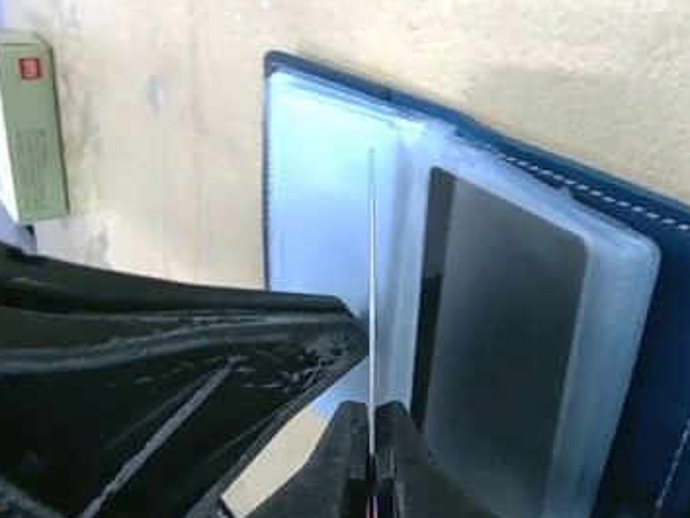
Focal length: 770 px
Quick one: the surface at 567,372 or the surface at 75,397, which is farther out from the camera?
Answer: surface at 75,397
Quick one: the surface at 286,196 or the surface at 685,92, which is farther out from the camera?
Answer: surface at 286,196
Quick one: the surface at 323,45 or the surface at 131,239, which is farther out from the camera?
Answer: surface at 131,239
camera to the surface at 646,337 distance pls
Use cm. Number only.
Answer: 12.5
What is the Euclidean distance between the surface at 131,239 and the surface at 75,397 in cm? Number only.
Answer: 25.7
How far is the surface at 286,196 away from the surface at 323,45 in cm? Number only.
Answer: 4.2
